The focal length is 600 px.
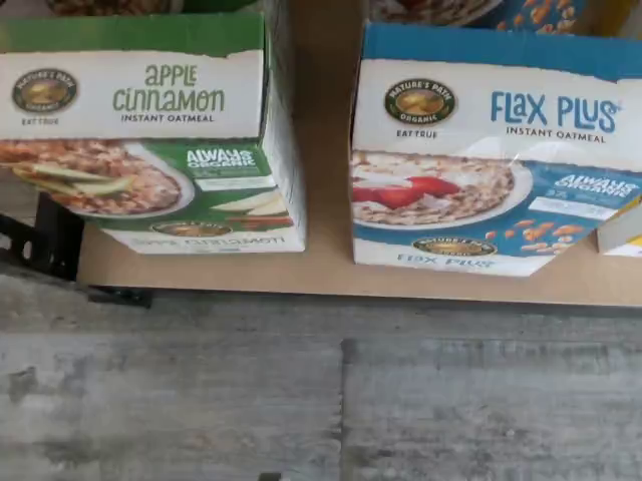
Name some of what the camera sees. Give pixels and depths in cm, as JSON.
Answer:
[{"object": "green carton", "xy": [150, 141], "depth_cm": 25.7}, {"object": "bottom shelf", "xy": [321, 276], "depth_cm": 44.7}]

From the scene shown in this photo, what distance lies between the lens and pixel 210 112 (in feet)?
0.852

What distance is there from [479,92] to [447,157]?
0.102 feet

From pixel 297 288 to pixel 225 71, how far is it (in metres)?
0.213

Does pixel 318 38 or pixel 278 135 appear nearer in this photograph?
pixel 278 135

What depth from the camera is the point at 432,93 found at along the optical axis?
9.97 inches

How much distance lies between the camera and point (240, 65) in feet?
0.867

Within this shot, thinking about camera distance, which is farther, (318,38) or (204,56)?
(318,38)

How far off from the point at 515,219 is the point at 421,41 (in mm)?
105

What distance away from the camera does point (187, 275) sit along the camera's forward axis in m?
0.453

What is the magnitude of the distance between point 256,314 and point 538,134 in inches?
13.00

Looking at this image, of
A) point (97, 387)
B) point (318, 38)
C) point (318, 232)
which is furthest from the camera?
point (97, 387)

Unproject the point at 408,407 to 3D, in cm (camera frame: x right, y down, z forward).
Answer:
(6.5, 12.8, 49.9)

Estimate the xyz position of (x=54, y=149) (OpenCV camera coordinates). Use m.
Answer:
(-0.118, -0.044, 0.261)

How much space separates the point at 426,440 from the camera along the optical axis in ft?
1.617

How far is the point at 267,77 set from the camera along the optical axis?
26.4cm

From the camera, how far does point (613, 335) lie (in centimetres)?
50.0

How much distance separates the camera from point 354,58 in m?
0.478
